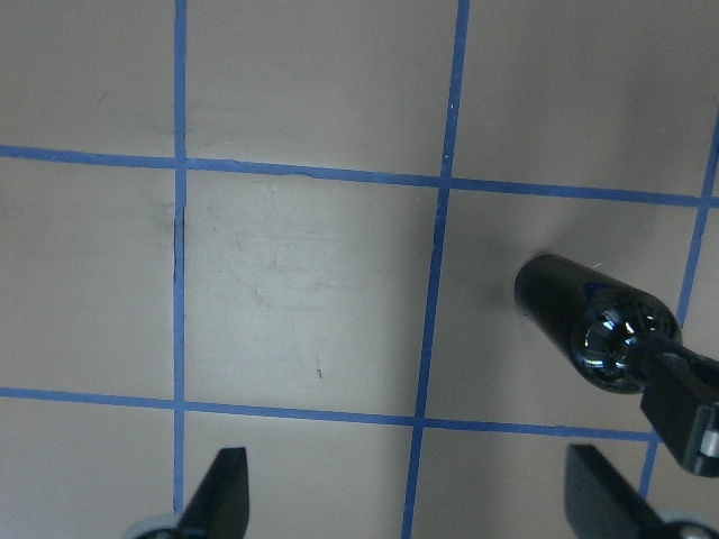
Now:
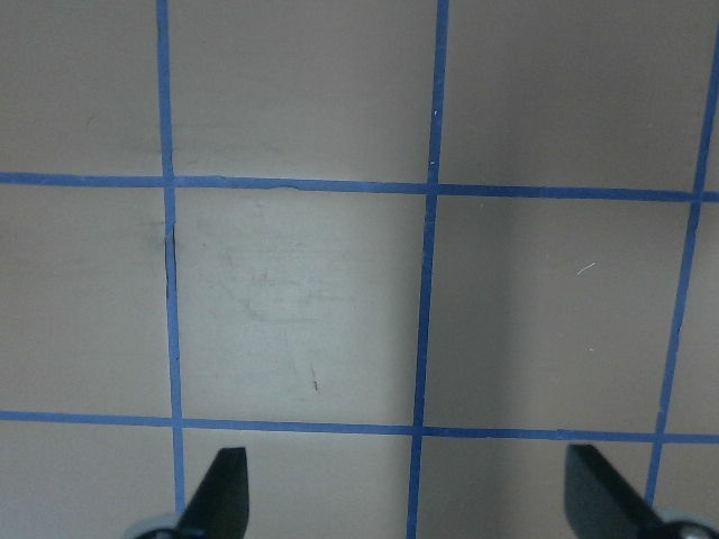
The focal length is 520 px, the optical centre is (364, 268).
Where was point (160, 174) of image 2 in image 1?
[172, 155]
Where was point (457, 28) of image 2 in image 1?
[478, 22]
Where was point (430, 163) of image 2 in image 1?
[444, 156]
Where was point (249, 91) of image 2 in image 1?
[267, 76]
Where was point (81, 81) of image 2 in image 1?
[96, 57]
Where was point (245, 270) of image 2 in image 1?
[254, 255]
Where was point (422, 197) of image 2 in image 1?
[435, 190]
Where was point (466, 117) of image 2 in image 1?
[482, 112]
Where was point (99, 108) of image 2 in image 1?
[113, 86]
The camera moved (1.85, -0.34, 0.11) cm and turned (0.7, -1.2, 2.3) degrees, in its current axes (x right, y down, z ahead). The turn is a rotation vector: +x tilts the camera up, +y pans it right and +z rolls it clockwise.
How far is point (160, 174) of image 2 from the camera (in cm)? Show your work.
Same point in image 1: (172, 155)
Lens distortion: small
Corrected for the turn = (172, 155) rotated by (-0.7, 1.2, -2.3) degrees = (181, 170)
Parallax in x = 181 − 160 = 21 px
Pixels from centre = 181 − 364 = -183 px
Depth = (focal length × move right − pixels from centre × move ahead) ÷ parallax = (520 × 1.85 − (-183) × 0.11) ÷ 21 = (962 − (-20.13)) ÷ 21 = 982.13 ÷ 21 = 46.8 cm
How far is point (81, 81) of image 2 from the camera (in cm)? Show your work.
Same point in image 1: (96, 57)
Lens distortion: small
Corrected for the turn = (96, 57) rotated by (-0.7, 1.2, -2.3) degrees = (103, 77)
Parallax in x = 103 − 81 = 22 px
Pixels from centre = 103 − 364 = -261 px
Depth = (focal length × move right − pixels from centre × move ahead) ÷ parallax = (520 × 1.85 − (-261) × 0.11) ÷ 22 = (962 − (-28.71)) ÷ 22 = 990.71 ÷ 22 = 45.0 cm
